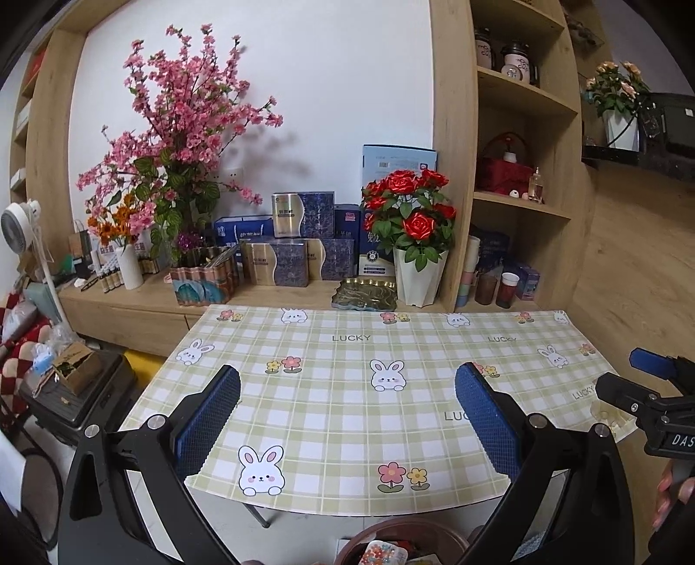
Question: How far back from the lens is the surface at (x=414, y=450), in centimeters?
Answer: 36.7cm

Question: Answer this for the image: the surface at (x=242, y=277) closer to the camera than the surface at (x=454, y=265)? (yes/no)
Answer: no

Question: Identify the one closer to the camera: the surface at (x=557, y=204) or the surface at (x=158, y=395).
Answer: the surface at (x=158, y=395)

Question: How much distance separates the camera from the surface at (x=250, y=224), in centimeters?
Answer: 98.1cm

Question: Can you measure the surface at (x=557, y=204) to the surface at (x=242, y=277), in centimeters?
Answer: 123.2cm

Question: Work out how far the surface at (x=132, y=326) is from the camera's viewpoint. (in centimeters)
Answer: 85.0cm

